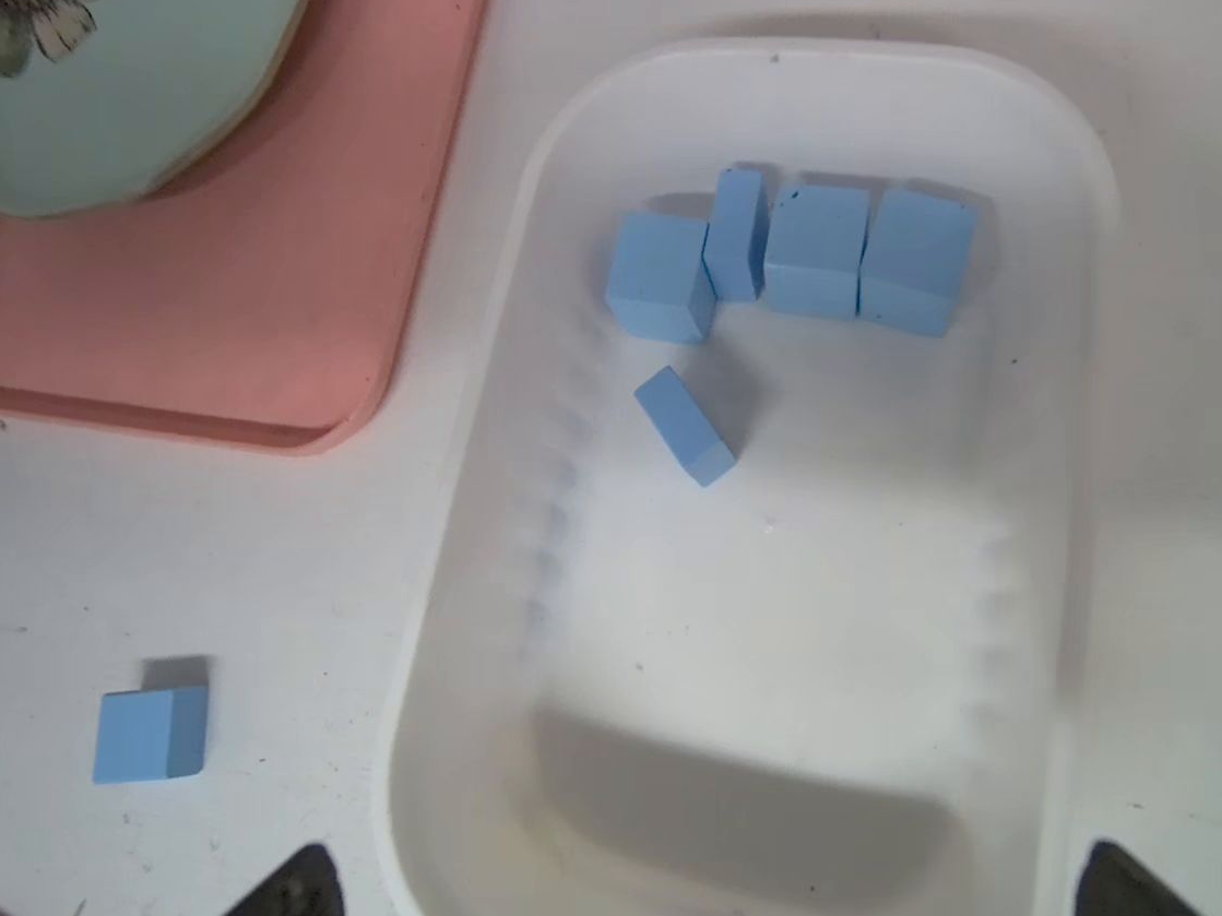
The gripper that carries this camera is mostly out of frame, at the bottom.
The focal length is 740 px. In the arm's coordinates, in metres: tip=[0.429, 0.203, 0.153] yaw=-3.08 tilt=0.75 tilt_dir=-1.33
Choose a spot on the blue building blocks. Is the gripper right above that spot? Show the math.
Blue building blocks: pixel (810, 253)
Going straight down, the gripper lands at: (788, 767)
Error right in the image: about 0.013 m
Error up in the image: about 0.144 m
Image right, in the arm's axes = (cos(yaw), sin(yaw)) = (cos(-3.08), sin(-3.08)) = (-0.998, -0.062)
Image up, in the arm's axes = (-sin(yaw), cos(yaw)) = (0.062, -0.998)
Move = error right * image right + error up * image up = 0.013 * (-0.998, -0.062) + 0.144 * (0.062, -0.998) = (-0.004, -0.145) m
New position = tip + move = (0.429, 0.203) + (-0.004, -0.145) = (0.425, 0.058) m
Distance to move = sqrt((-0.004)^2 + (-0.145)^2) = 0.145 m
Lined up (within 0.02 m)? 0.145 >= 0.02, so no
